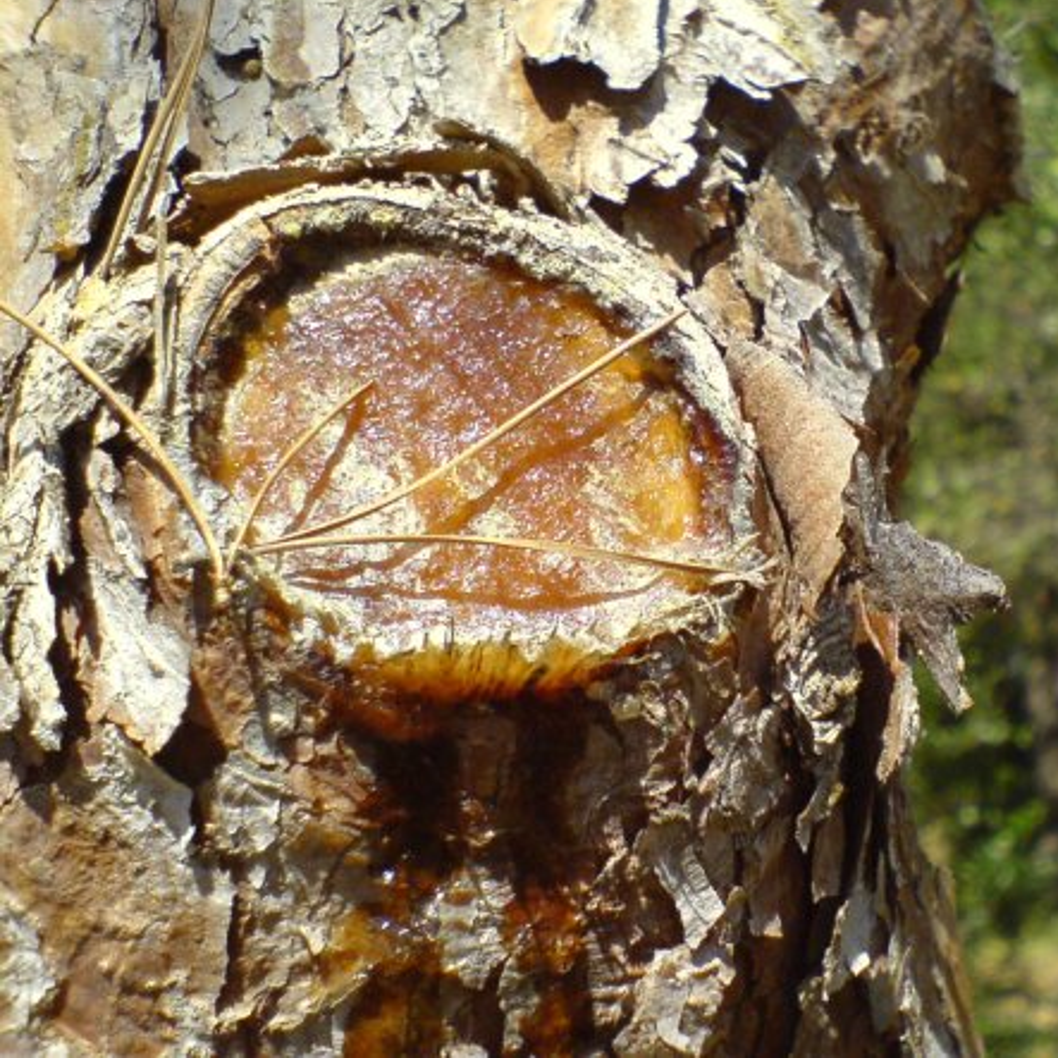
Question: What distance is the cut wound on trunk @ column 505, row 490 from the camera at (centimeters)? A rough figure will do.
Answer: Maybe 40 cm.

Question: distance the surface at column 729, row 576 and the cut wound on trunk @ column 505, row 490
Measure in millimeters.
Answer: It comes to 40 mm.

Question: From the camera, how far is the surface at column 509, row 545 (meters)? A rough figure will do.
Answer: 0.40 m, roughly.

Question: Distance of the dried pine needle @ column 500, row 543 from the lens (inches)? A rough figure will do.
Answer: I'd say 16 in.

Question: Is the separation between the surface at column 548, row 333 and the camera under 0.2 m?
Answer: No.

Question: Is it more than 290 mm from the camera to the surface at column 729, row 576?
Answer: Yes.

